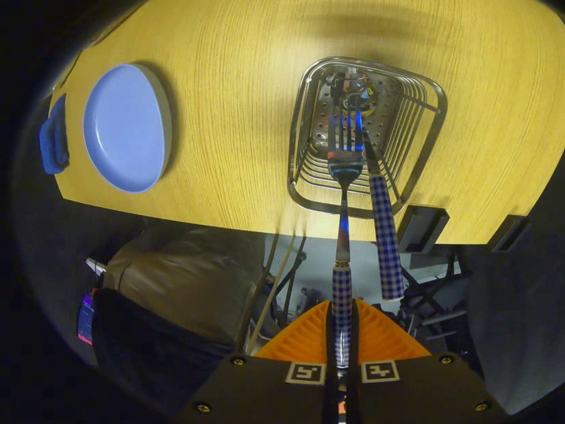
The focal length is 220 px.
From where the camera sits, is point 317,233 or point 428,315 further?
point 428,315

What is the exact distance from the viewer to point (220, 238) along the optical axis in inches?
19.73

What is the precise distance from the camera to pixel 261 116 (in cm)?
21.4

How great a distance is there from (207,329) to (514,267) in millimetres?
842

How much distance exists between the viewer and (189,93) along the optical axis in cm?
20.6

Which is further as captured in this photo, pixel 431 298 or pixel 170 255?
pixel 431 298

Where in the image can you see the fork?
(344,158)

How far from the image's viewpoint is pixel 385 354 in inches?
2.72

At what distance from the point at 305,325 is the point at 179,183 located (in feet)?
0.890

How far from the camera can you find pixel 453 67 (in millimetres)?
123

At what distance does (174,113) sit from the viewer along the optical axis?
0.739ft

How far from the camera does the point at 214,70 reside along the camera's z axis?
0.606 feet

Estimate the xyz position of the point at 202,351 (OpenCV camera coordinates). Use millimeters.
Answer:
(-149, 245, 277)

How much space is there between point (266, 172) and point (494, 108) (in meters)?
0.275

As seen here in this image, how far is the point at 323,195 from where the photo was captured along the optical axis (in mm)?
265

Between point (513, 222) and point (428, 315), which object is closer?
point (513, 222)

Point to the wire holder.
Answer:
(428, 107)

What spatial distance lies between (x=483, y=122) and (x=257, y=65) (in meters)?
0.244

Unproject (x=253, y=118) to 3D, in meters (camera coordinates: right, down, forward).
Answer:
(-0.036, -0.110, 0.217)
